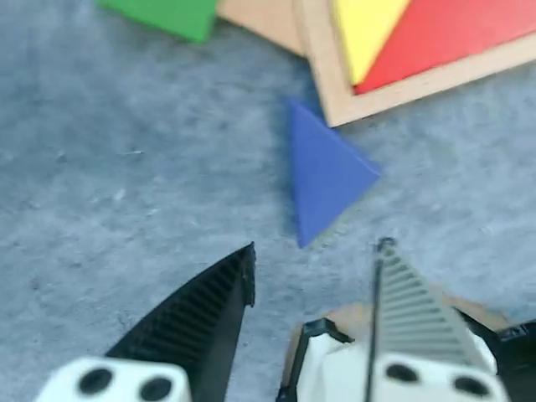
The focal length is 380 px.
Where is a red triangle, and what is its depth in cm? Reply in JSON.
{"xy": [436, 33], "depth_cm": 11.9}
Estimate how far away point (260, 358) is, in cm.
21.5
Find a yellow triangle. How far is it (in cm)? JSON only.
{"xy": [367, 21], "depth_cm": 11.7}
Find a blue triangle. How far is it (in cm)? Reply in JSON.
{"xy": [333, 173], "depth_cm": 14.7}
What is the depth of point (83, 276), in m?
0.183
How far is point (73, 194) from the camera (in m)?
0.159
